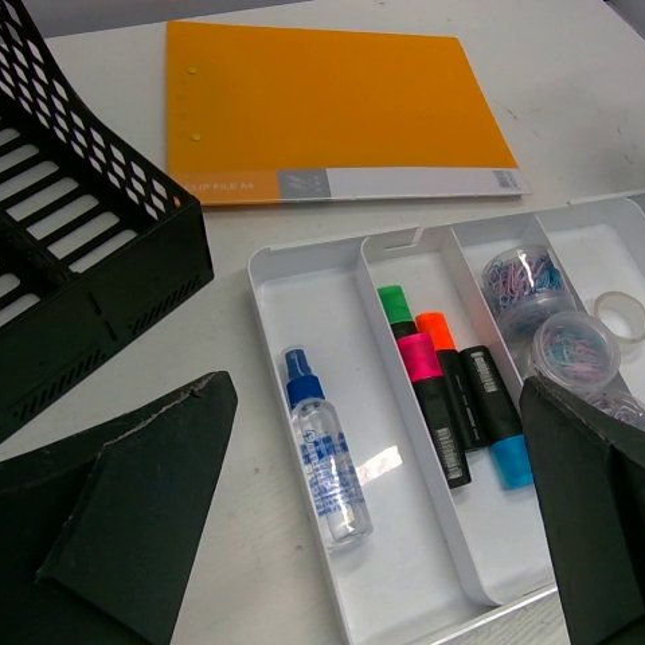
Determine how far the end effector tips are from the tape roll at 622,316. Reply in plain English.
=> Approximately 36.3 centimetres.
How long is a straight line from the fingertips to the spray bottle at 325,450? Reply in plain English.
=> Roughly 19.1 centimetres.
